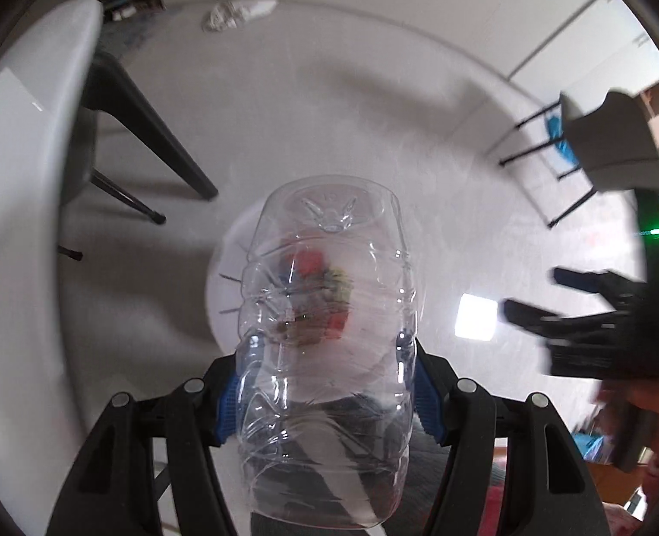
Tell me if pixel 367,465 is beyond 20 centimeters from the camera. No
